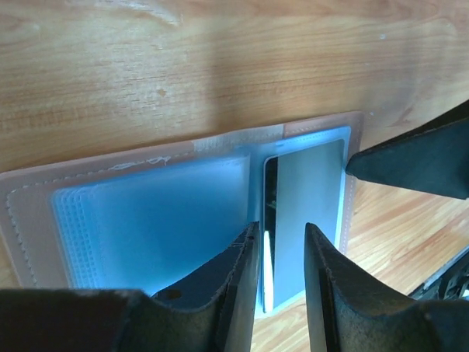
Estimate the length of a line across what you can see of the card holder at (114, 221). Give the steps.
Actual span ~ 16.5 cm
Edge pixels: (12, 261), (351, 205)
Span in the image = sqrt((351 - 12)**2 + (261 - 205)**2) = 344 px
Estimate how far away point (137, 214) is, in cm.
12.0
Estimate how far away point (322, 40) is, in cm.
14.7
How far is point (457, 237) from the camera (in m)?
0.397
